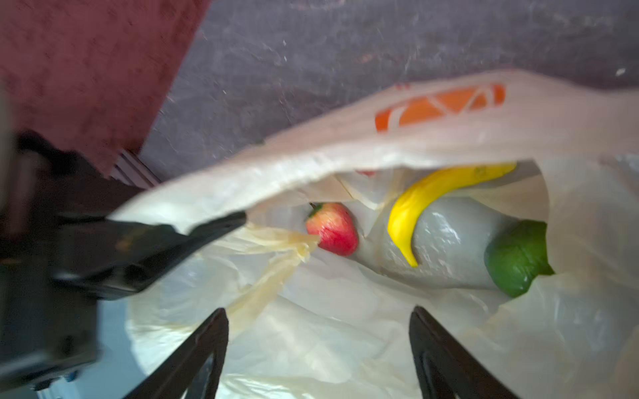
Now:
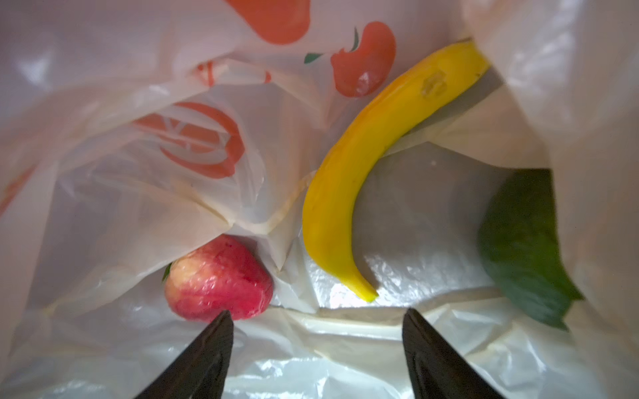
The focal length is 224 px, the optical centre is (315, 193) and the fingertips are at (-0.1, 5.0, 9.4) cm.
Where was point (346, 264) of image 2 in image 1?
[406, 244]
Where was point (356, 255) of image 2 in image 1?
[414, 240]
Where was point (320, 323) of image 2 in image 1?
[379, 275]
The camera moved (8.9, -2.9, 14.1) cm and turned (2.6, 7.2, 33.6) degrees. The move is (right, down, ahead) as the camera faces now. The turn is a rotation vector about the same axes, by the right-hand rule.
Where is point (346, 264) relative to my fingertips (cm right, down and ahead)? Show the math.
Match in image 1: (406, 244)
Lens distortion: small, but non-square pixels can throw off triangulation
Estimated depth ≈ 14.1 cm
Right of the camera ≈ 2.0 cm
Down from the camera ≈ 4.2 cm
From the fingertips = (right, down, depth) − fingertips = (2.0, 4.2, 14.1) − (-0.1, 5.0, 9.4) = (2.1, -0.8, 4.7) cm
Between the fingers? no
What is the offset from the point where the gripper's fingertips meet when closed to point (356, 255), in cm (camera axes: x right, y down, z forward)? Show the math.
Match in image 1: (414, 240)
Lens distortion: small, but non-square pixels can throw off triangulation
Estimated depth ≈ 15.7 cm
Right of the camera ≈ 2.9 cm
Down from the camera ≈ 4.1 cm
From the fingertips = (right, down, depth) − fingertips = (2.9, 4.1, 15.7) − (-0.1, 5.0, 9.4) = (3.0, -0.9, 6.3) cm
Between the fingers? no
